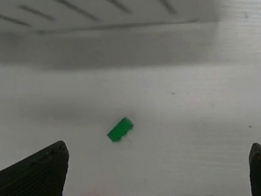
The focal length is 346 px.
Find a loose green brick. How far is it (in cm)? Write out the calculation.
Pixel: (119, 129)
Edge pixels: (111, 140), (130, 119)
Apparent size = √((130 − 111)² + (140 − 119)²) = 28 px
True size ≈ 2.6 cm
Depth = focal length × true size ÷ apparent size = 346 × 2.6 ÷ 28 = 32.1 cm
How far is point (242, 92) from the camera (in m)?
0.296
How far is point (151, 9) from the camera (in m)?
0.248
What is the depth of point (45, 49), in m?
0.330
